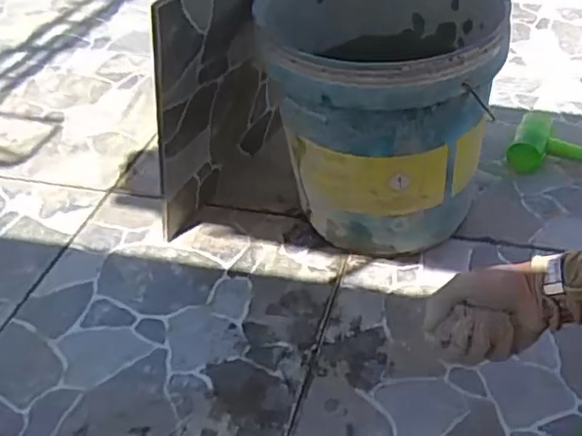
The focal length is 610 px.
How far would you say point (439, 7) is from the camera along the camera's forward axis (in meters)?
0.82

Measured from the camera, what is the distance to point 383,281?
0.83m

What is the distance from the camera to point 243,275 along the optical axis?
872 mm

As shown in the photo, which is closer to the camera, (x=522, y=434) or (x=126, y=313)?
(x=522, y=434)

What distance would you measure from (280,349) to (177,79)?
0.35m

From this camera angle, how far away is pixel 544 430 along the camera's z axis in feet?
2.13

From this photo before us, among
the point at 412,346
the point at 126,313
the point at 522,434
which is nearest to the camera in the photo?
the point at 522,434

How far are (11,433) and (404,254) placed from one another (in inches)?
20.10

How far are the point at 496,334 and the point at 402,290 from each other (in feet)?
0.89

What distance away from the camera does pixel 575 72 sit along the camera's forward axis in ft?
3.62

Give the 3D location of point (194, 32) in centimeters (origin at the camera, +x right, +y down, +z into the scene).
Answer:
(-10.0, -20.5, 70.5)

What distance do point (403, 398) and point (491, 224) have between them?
1.025 ft

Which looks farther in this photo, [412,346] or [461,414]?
[412,346]

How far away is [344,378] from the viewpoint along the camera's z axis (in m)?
0.73

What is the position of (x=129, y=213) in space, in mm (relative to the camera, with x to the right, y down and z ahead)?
(-234, -6, 988)

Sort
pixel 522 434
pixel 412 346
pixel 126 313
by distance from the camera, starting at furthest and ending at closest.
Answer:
1. pixel 126 313
2. pixel 412 346
3. pixel 522 434

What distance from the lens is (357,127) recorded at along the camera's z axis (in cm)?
68.6

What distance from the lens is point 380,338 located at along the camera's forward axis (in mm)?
769

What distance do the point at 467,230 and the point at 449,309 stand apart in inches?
12.73

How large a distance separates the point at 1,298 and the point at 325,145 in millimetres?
484

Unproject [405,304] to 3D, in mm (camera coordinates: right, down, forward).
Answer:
(157, 116, 802)

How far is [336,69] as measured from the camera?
64.2 cm

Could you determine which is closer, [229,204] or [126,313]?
[126,313]
